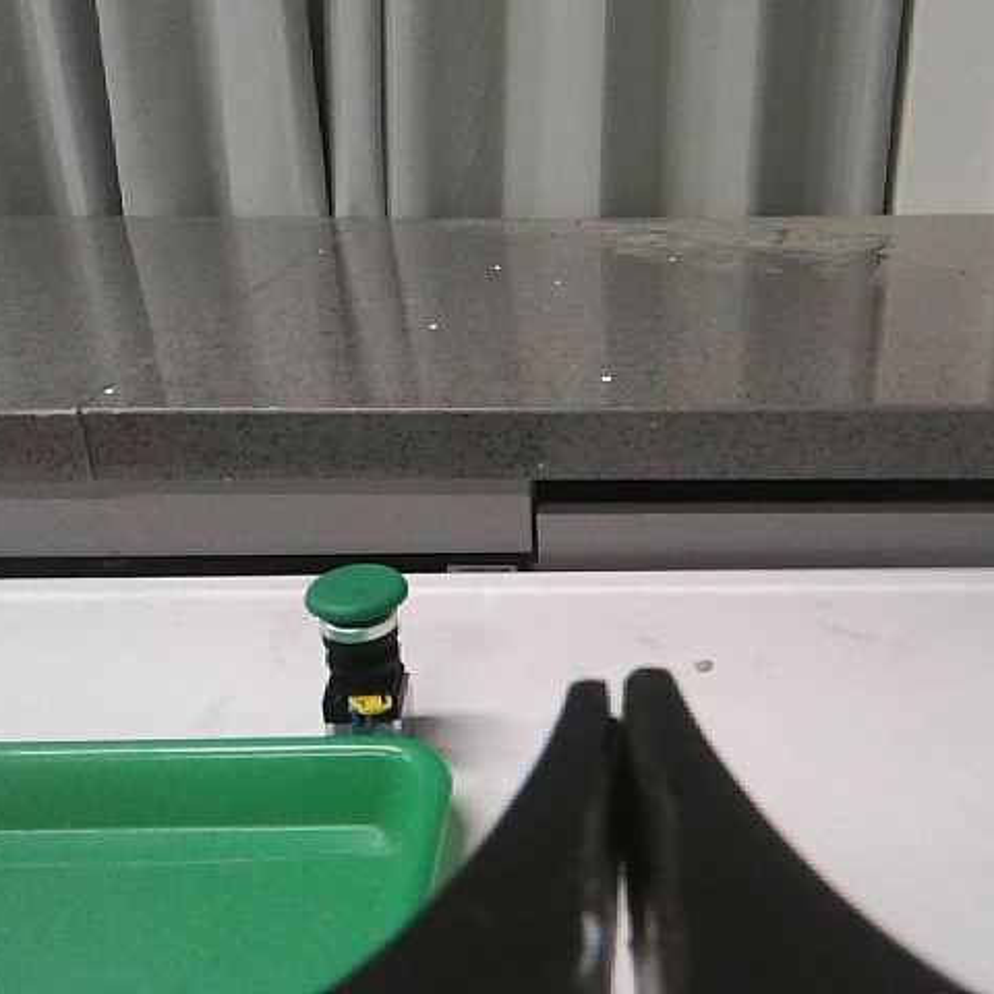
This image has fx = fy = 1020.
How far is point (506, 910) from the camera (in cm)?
7.0
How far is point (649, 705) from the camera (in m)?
0.103
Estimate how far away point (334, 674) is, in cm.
39.8
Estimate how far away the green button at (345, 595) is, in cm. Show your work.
Real span ≈ 3.7 cm
Edge pixels: (307, 595), (406, 595)
Span in the image = 406 − 307 = 99 px
Distance from the camera = focal length × real span ÷ span in the image = 1020 × 3.7 ÷ 99 = 38.1 cm
